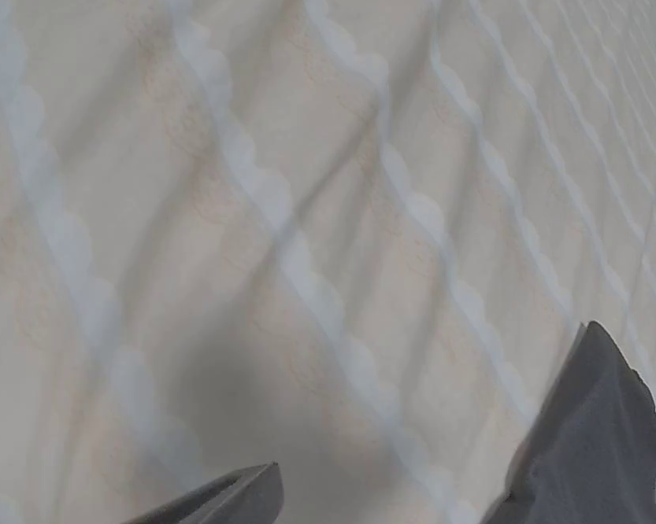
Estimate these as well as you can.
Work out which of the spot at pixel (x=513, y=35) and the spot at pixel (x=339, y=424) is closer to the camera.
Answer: The spot at pixel (x=339, y=424) is nearer the lens.
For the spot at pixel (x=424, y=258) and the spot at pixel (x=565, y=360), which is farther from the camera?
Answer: The spot at pixel (x=565, y=360) lies farther out.
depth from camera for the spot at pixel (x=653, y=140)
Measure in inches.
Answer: It's roughly 15.0 inches from the lens.
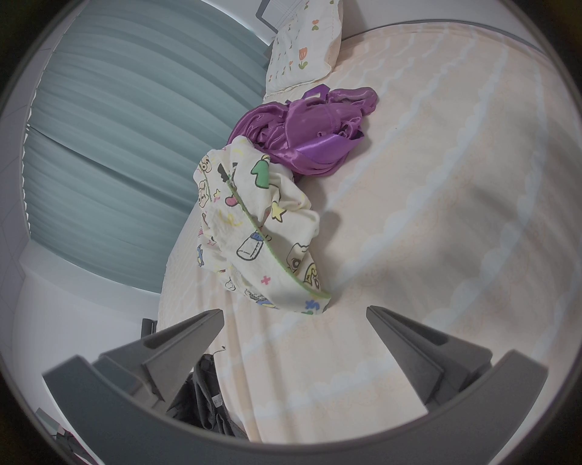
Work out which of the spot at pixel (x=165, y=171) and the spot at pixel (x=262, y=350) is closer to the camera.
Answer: The spot at pixel (x=262, y=350) is nearer the lens.
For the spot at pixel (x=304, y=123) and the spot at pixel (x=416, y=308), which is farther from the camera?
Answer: The spot at pixel (x=304, y=123) lies farther out.
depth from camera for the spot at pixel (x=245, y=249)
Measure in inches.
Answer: It's roughly 5.5 inches from the lens.
